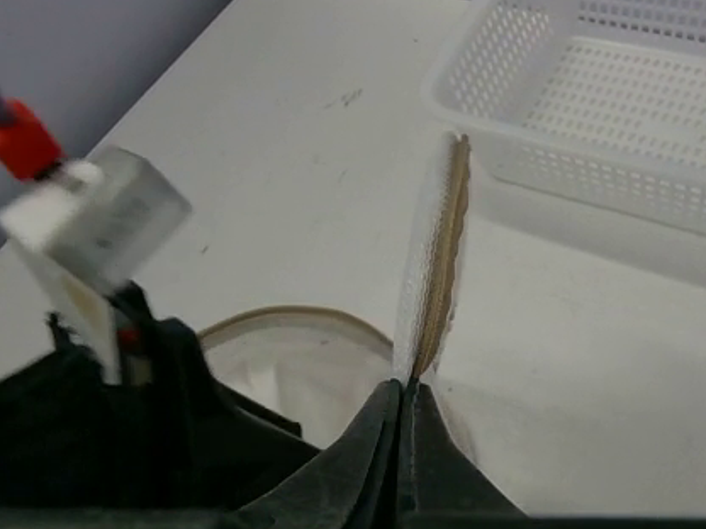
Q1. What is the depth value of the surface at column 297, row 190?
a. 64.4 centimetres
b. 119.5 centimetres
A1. a. 64.4 centimetres

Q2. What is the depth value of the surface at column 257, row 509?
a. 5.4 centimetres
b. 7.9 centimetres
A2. b. 7.9 centimetres

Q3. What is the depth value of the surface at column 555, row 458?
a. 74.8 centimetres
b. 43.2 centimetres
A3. b. 43.2 centimetres

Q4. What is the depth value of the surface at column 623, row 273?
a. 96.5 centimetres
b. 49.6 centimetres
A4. b. 49.6 centimetres

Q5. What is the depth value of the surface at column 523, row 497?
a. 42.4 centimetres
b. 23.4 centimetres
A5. a. 42.4 centimetres

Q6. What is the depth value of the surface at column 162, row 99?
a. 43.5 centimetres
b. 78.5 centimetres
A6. b. 78.5 centimetres

